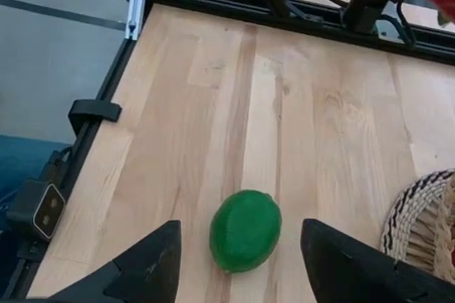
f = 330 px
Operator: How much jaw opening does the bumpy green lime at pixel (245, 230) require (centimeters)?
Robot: 6.8 cm
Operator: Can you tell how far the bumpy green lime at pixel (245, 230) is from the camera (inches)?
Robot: 11.9 in
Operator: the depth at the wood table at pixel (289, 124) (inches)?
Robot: 17.5 in
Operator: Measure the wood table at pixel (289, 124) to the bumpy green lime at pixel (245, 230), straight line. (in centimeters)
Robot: 20.2 cm
